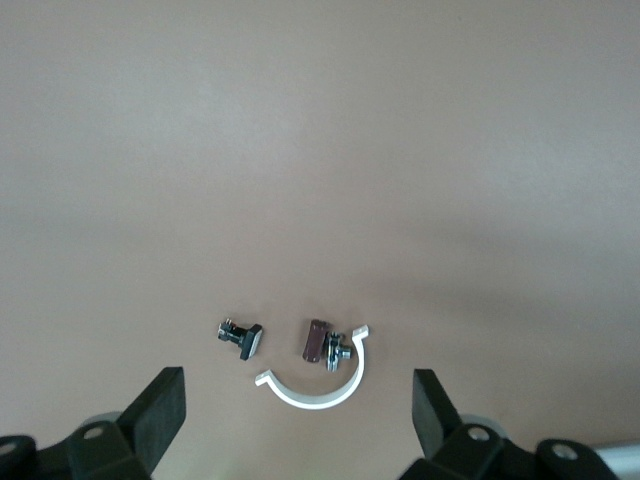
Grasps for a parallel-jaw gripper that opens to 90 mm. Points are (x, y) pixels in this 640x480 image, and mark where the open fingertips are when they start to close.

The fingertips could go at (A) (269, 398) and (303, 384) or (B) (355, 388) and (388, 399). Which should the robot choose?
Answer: A

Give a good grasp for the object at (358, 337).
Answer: [[328, 381], [347, 406]]

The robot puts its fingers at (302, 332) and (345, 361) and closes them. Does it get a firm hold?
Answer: Yes

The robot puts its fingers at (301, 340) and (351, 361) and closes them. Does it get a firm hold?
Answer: Yes

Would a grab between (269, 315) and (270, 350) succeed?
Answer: No

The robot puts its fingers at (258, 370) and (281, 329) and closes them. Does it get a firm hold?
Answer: No

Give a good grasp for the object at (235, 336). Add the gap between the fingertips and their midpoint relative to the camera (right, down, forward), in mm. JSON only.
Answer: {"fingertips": [[233, 350], [256, 315]], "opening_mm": 71, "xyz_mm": [-124, 141, 612]}

